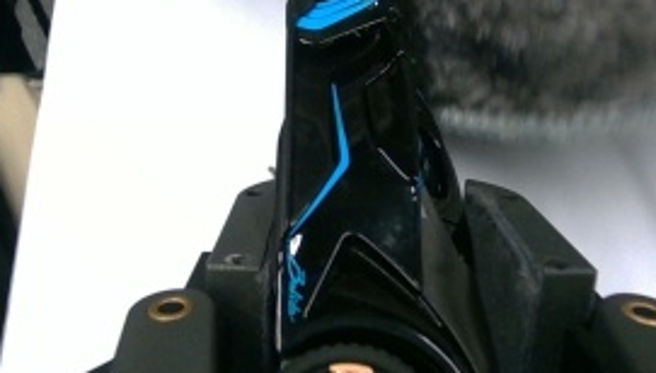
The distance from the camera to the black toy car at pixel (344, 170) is 8.0 centimetres.
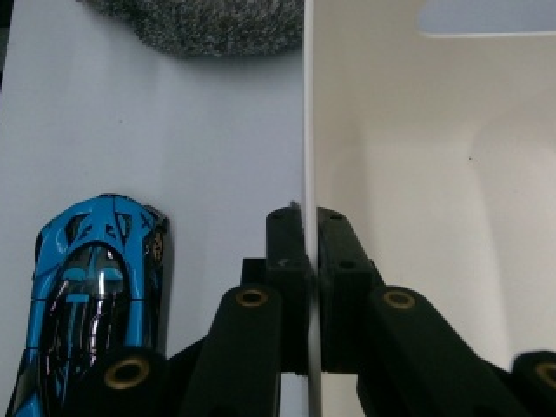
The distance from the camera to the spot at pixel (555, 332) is 20.4 centimetres.
